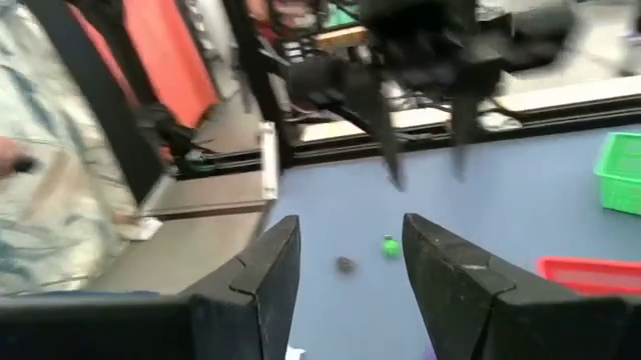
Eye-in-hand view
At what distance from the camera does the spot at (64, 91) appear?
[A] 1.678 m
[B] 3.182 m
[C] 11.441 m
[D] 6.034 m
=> A
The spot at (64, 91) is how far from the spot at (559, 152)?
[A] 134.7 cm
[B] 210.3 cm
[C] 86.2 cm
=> B
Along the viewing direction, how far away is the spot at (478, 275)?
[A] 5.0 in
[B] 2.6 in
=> B
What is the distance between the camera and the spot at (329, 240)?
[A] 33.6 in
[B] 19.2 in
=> B
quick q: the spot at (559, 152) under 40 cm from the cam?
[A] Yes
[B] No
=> B
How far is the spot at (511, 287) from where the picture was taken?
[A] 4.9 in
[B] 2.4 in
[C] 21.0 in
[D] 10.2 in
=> B
